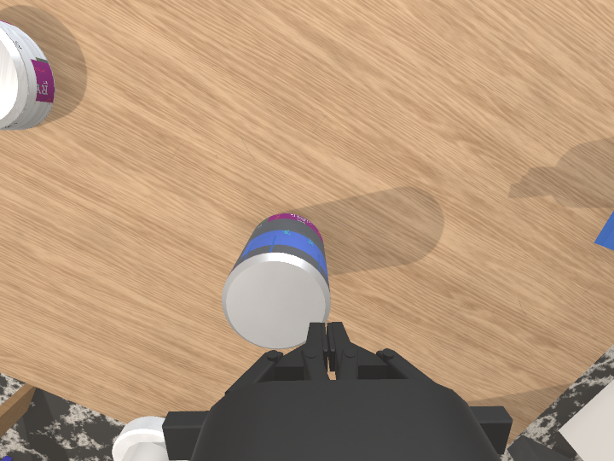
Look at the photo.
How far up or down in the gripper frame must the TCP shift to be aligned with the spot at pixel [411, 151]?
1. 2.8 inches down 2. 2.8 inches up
2. 2.8 inches up
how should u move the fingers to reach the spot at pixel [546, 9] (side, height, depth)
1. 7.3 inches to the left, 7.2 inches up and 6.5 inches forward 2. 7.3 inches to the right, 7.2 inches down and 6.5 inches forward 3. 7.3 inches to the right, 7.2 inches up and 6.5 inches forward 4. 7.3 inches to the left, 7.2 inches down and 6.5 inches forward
3. 7.3 inches to the right, 7.2 inches up and 6.5 inches forward
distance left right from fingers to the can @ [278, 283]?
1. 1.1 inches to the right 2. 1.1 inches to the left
2. 1.1 inches to the left
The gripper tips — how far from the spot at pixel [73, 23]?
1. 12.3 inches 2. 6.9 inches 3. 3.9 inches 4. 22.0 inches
1. 12.3 inches
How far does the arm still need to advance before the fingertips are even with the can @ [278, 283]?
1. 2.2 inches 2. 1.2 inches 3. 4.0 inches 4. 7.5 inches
1. 2.2 inches
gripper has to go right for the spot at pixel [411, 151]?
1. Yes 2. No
1. Yes
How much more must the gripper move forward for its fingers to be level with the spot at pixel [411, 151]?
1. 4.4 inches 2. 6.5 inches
2. 6.5 inches
